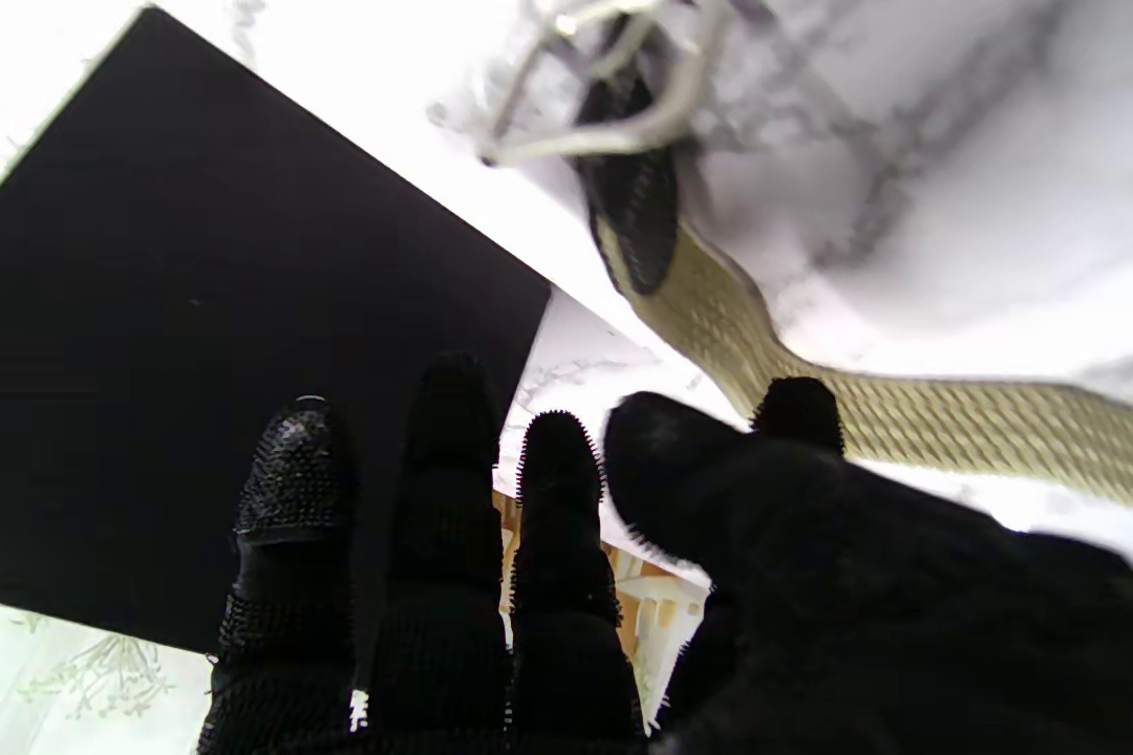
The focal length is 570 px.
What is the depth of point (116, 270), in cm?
13.7
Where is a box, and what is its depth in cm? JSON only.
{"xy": [158, 314], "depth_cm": 14.0}
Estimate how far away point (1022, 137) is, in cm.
11.3
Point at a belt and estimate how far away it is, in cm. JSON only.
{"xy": [945, 419], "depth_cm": 18.5}
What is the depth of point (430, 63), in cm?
14.1
